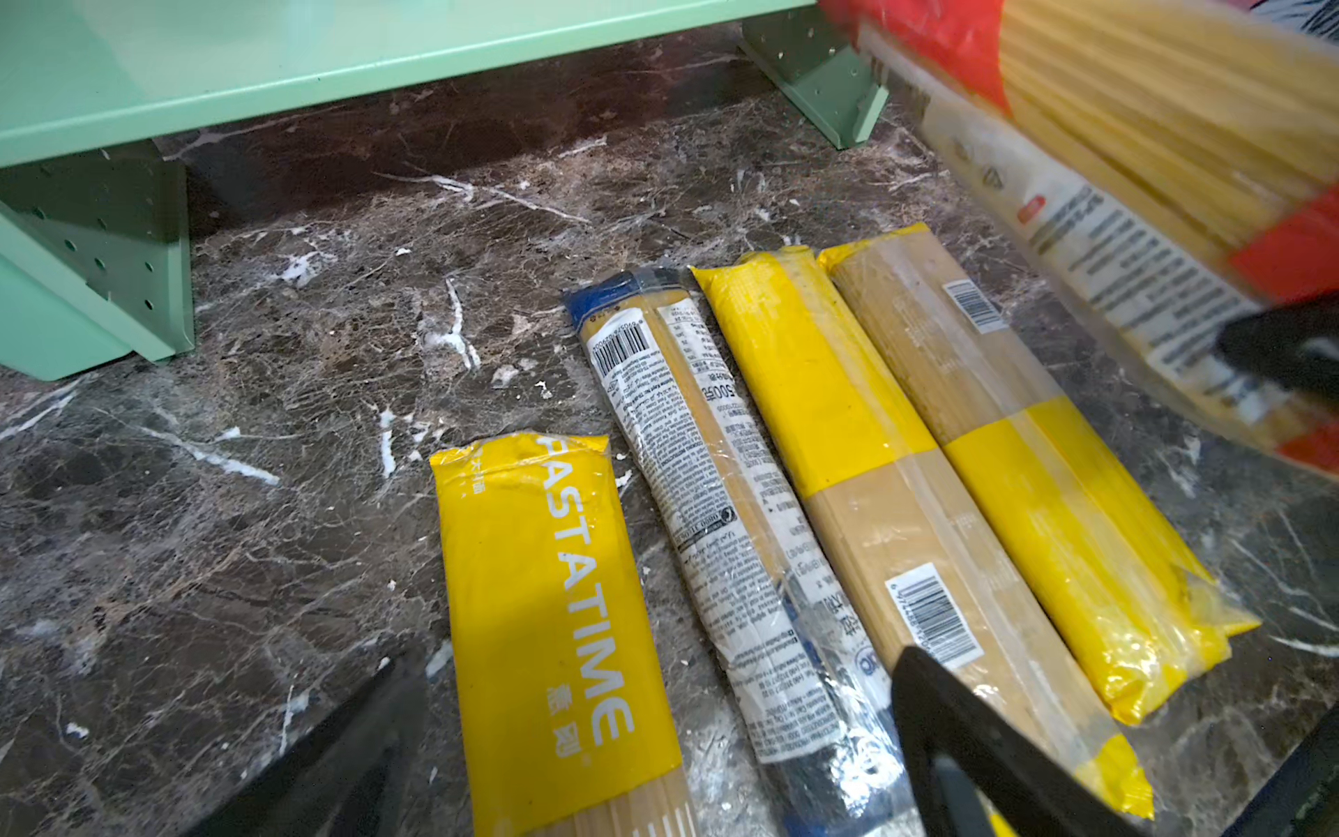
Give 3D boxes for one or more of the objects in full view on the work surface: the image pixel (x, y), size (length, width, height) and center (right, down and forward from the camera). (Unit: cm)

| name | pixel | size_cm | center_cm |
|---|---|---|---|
| yellow pasta package | [1135, 607] | [26.0, 7.4, 3.1] | [18.3, 0.2, 27.4] |

